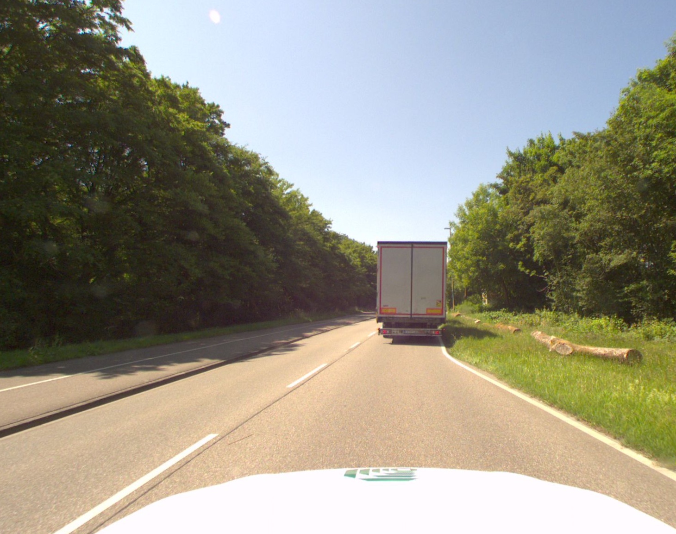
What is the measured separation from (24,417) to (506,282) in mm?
37963

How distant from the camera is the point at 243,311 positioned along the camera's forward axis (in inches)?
1582

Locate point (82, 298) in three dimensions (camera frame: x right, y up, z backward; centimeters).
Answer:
(-1072, -139, -2005)

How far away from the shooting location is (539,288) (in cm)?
3309

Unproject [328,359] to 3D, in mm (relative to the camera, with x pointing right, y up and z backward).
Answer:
(-193, -2500, -12198)

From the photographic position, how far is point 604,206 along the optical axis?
1866cm

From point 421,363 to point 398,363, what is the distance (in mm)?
546

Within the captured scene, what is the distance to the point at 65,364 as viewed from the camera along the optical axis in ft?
41.4

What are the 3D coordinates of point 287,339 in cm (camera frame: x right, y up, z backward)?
(-214, -326, -2030)

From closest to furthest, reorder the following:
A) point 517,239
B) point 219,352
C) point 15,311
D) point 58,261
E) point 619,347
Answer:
point 619,347
point 219,352
point 15,311
point 58,261
point 517,239

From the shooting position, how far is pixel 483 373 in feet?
29.4

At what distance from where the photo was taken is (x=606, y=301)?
20.9 metres

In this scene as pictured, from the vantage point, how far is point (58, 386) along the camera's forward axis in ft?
31.3

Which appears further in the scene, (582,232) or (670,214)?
(582,232)

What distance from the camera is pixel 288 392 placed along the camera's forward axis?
7.53 meters

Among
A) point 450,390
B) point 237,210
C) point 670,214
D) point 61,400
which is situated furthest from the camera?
point 237,210

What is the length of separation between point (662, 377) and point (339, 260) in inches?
2349

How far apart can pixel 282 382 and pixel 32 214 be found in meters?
12.7

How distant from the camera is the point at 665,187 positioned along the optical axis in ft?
56.4

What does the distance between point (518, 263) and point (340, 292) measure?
109 feet

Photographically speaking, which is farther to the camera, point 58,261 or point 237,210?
point 237,210

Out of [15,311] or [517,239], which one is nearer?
[15,311]

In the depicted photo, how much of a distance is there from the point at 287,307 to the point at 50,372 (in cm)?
3662
